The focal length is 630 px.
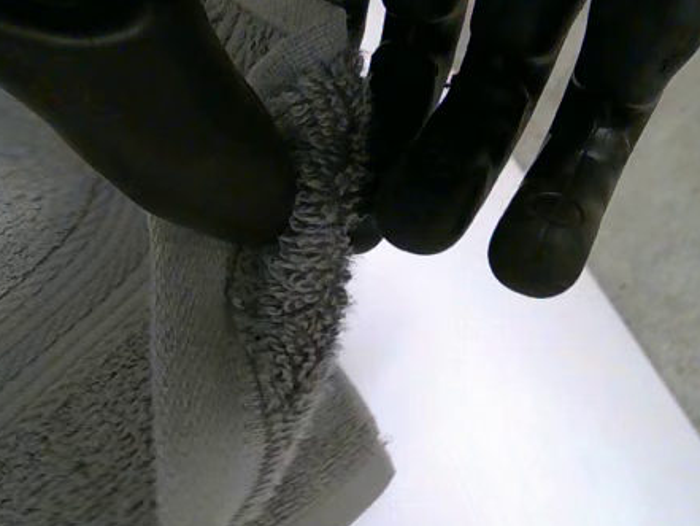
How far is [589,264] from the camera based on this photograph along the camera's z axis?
2.040ft

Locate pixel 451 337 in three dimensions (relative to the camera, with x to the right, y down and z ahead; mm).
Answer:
(63, 46, 385)

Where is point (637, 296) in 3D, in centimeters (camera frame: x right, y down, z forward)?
(27.7, 3.3, 60.4)

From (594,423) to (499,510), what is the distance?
0.162 meters

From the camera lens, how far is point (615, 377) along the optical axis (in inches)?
20.87

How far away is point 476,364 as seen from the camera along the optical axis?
1.276 feet

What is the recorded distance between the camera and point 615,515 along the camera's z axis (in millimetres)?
408

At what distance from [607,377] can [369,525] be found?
1.068ft

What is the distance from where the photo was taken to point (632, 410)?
0.515 metres

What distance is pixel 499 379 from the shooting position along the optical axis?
397mm

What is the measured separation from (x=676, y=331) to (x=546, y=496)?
306 mm

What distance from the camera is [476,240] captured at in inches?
19.01

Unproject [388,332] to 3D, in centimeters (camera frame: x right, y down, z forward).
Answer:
(2.1, 3.9, 34.5)

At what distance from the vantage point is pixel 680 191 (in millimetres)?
566

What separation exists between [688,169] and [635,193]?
0.047 meters

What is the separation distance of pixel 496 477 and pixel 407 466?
7.0cm

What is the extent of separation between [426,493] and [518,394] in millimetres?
130

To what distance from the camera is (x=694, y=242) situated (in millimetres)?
567

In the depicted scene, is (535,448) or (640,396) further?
(640,396)
